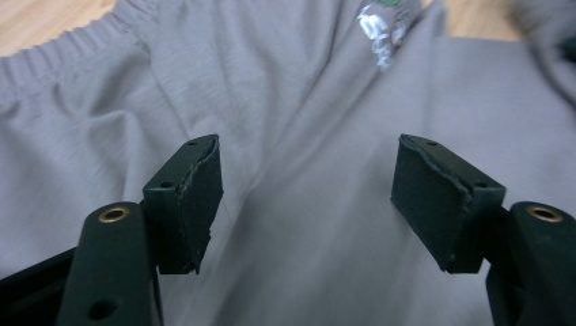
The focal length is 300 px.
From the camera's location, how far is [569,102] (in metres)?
0.180

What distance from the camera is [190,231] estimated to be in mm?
79

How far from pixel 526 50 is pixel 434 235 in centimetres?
18.9

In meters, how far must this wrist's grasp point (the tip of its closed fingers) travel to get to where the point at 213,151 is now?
0.039

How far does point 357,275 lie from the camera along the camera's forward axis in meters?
0.145

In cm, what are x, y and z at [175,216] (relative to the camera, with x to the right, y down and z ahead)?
(-2.8, 1.4, 7.4)

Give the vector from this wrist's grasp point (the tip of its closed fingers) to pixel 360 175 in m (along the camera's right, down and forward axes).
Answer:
(0.030, 0.001, 0.050)

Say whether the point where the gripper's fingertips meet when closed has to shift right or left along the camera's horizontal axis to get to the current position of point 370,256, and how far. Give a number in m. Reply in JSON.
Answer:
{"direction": "right", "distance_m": 0.031}

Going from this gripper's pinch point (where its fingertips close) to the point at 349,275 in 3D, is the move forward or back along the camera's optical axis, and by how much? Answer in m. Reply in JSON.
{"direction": "forward", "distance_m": 0.032}

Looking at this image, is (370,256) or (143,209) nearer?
(143,209)

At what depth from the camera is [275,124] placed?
7.23 inches

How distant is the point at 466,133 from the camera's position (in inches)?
6.95

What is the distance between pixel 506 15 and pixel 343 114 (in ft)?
0.483

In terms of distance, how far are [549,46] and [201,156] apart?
0.766ft

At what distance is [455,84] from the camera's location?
18.9cm

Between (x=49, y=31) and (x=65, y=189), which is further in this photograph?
(x=49, y=31)

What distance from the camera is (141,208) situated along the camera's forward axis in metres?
0.074

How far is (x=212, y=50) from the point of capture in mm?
208

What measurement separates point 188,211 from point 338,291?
0.096 meters

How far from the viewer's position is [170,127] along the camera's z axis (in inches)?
7.46

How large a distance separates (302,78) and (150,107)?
0.103 m

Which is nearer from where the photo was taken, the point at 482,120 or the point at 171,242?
the point at 171,242

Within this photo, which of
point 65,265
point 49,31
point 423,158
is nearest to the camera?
point 65,265

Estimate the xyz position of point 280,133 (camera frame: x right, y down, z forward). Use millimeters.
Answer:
(-4, -18, 182)

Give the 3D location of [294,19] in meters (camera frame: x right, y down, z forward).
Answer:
(0.005, -0.103, 0.211)

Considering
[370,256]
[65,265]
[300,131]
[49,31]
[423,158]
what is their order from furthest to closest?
[49,31] → [300,131] → [370,256] → [423,158] → [65,265]

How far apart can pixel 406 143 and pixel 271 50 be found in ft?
0.449
